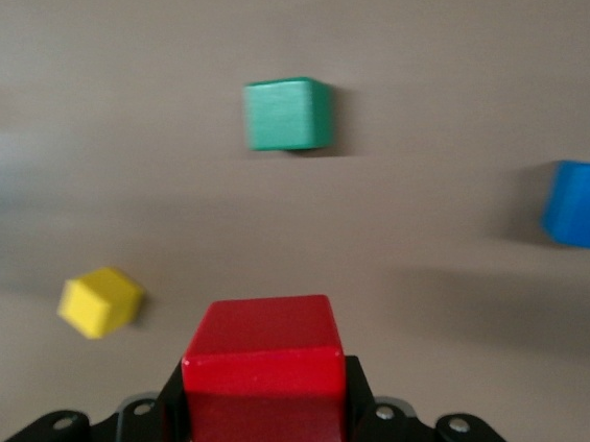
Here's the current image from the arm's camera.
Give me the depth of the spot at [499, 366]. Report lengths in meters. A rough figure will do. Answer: Approximately 0.32 m.
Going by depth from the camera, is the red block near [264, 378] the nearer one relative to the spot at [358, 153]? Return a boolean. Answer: true
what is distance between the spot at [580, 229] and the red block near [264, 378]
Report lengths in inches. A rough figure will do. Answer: Approximately 9 in.
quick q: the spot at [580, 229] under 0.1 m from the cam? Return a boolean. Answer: false
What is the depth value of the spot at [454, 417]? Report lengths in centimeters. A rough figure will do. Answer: Estimated at 11 cm.
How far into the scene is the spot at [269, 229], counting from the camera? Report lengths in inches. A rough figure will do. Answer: The spot at [269, 229] sits about 15 in away.
